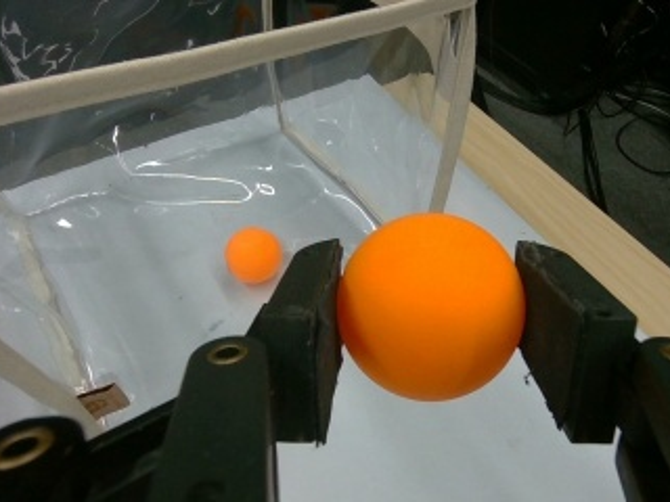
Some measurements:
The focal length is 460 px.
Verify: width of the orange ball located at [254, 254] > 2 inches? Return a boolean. false
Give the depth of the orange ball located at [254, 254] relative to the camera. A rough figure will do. around 12 inches
